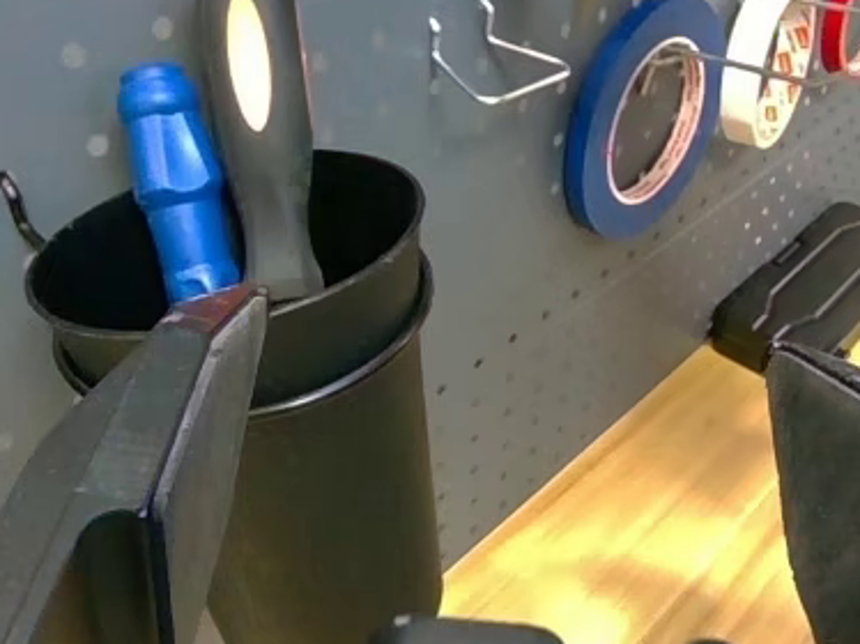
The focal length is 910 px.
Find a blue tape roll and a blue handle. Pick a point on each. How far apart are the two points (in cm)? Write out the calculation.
Blue tape roll: at (670, 21), depth ≈ 40.0 cm
Blue handle: at (175, 164), depth ≈ 21.0 cm
Difference in the image plane ≈ 18.4 cm
Depth difference = 40.0 − 21.0 = 19.0 cm
Straight-line distance = √(difference in the image plane² + depth difference²) = √(18.4² + 19.0²) = 26.4 cm
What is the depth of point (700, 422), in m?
0.573
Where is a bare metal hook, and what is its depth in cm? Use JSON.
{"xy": [435, 31], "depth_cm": 30.9}
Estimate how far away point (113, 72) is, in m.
0.233
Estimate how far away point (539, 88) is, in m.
0.359
